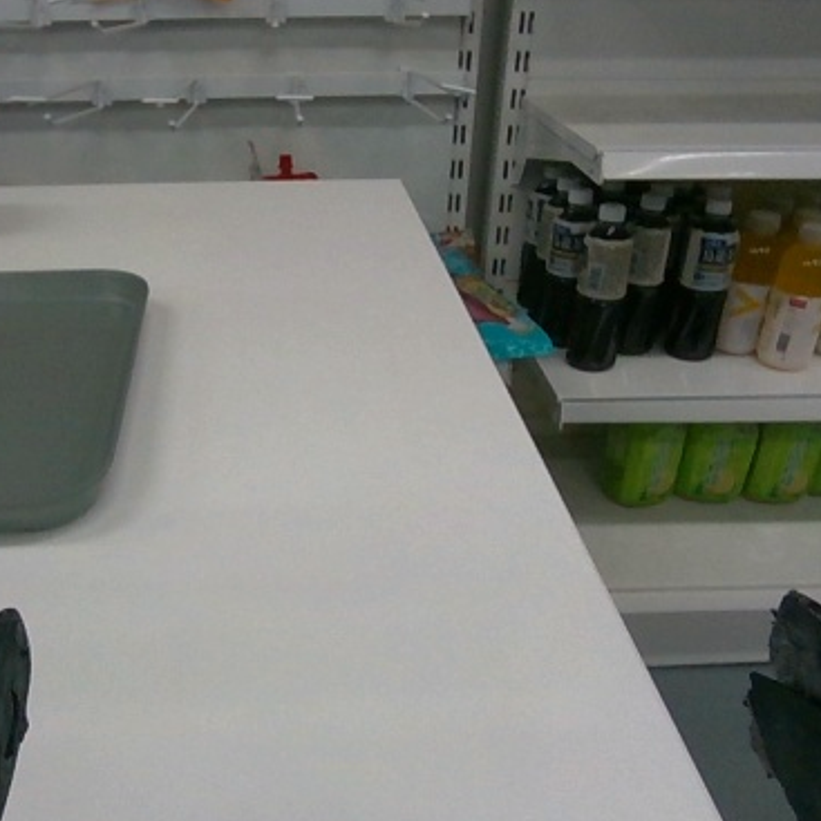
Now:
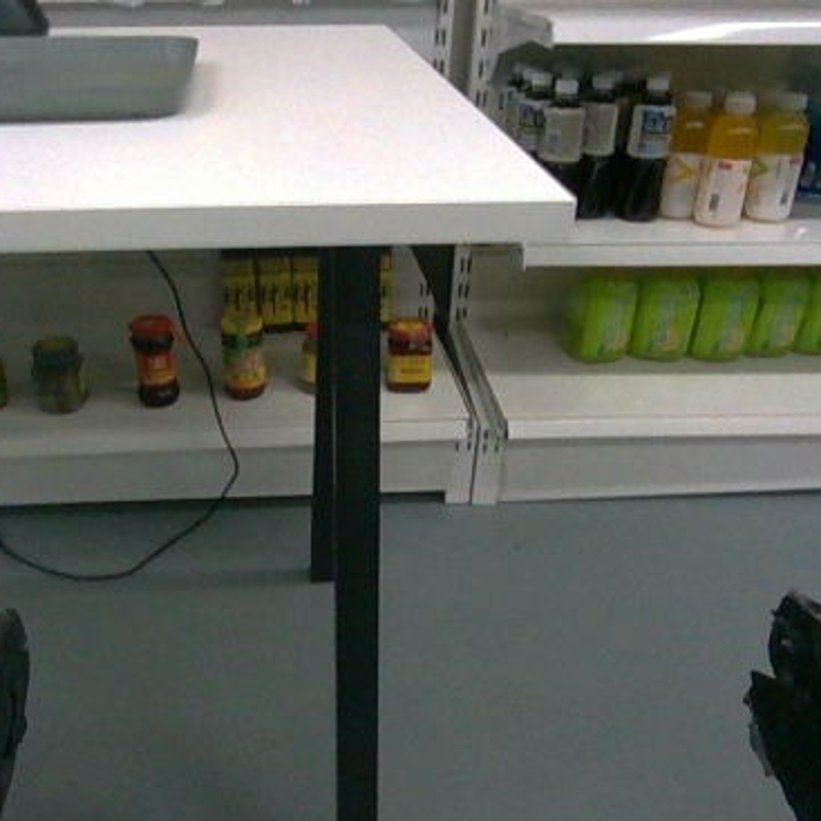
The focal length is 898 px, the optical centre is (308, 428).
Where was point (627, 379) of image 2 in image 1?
[671, 530]
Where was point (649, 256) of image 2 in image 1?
[702, 411]
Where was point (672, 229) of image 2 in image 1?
[730, 371]
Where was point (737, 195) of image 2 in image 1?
[810, 336]
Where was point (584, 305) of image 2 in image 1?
[625, 446]
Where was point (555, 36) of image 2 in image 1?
[604, 171]
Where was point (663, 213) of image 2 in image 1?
[721, 348]
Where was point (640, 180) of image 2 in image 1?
[696, 314]
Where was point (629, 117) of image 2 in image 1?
[684, 242]
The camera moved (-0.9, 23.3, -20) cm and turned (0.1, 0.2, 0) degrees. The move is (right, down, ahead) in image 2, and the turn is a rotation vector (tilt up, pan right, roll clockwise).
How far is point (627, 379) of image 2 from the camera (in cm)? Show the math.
In image 1: (671, 530)
Lens distortion: small
Without the rotation = (671, 530) rotated by (-0.1, -0.2, 0) degrees = (667, 531)
Shift in y = 531 - 379 = 152 px
Pixels from centre = 531 - 428 = 103 px
Depth = (focal length · move down - pixels from centre · move ahead) / shift = (898 · 23.3 - 103 · (-20)) / 152 = (20923.4 - (-2060)) / 152 = 22983.4 / 152 = 151.2 cm
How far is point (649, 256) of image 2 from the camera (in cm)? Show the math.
In image 1: (702, 411)
Lens distortion: small
Without the rotation = (702, 411) rotated by (-0.1, -0.2, 0) degrees = (698, 413)
Shift in y = 413 - 256 = 157 px
Pixels from centre = 413 - 428 = -15 px
Depth = (focal length · move down - pixels from centre · move ahead) / shift = (898 · 23.3 - (-15) · (-20)) / 157 = (20923.4 - 300) / 157 = 20623.4 / 157 = 131.4 cm
